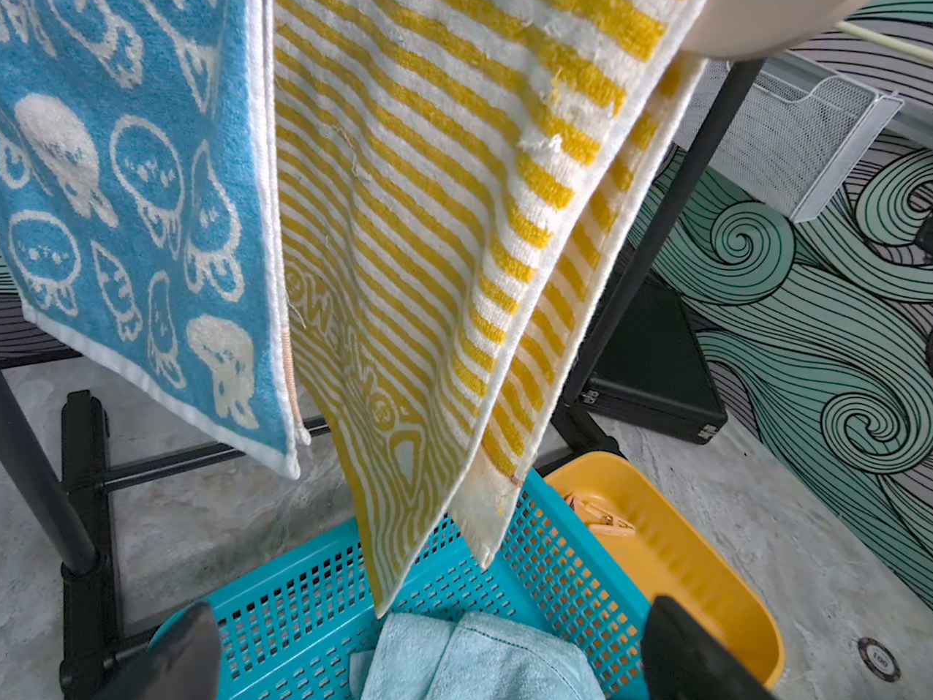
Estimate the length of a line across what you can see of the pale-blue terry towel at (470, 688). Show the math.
Actual size ≈ 20.0 cm
Endpoints: (362, 688), (600, 688)
Size in the image = 600 − 362 = 238 px
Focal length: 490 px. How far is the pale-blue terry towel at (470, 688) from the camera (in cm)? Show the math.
Depth = focal length × actual size ÷ size in the image = 490 × 20.0 ÷ 238 = 41.2 cm
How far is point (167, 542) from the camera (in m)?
0.474
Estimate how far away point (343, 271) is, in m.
0.337
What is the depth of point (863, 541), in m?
0.701
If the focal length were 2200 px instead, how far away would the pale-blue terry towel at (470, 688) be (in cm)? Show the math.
Depth = focal length × actual size ÷ size in the image = 2200 × 20.0 ÷ 238 = 184.9 cm
